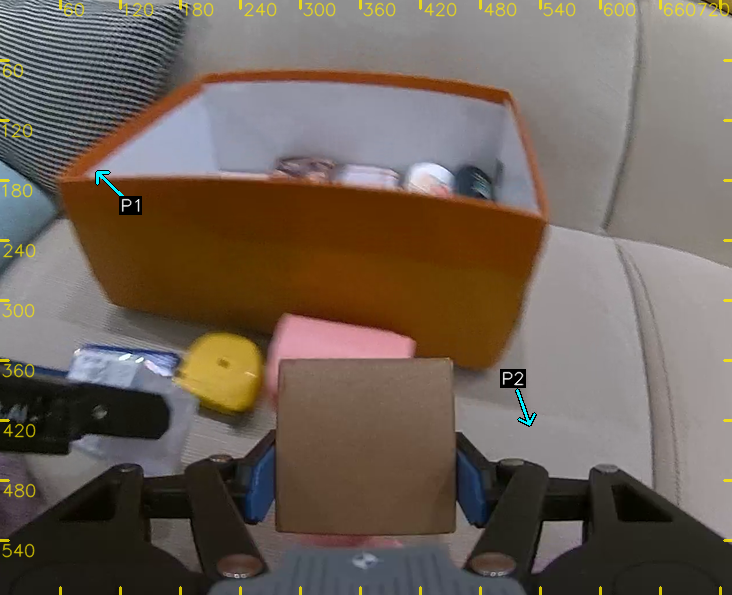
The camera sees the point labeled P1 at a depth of 0.258 meters.
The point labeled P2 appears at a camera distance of 0.246 meters.
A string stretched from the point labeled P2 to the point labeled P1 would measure 0.344 meters.
